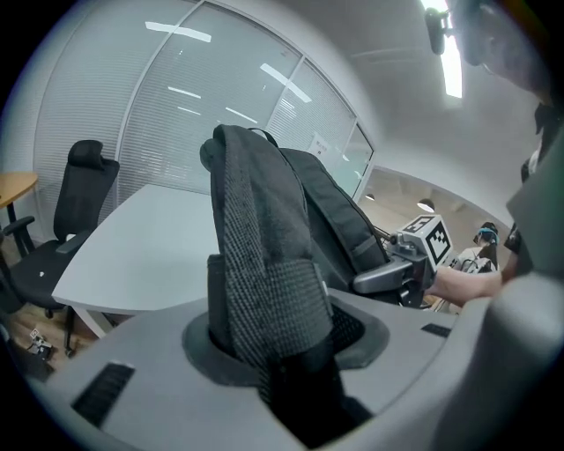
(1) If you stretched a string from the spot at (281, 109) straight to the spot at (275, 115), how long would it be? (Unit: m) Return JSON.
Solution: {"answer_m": 0.090}
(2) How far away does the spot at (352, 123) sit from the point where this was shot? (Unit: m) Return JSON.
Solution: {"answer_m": 1.437}
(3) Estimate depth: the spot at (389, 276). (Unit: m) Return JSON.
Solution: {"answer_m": 0.150}
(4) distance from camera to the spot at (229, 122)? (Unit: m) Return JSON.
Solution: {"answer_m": 0.851}
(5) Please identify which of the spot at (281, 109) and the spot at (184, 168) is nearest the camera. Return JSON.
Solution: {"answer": "spot at (184, 168)"}
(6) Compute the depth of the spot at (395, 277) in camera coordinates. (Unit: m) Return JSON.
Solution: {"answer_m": 0.148}
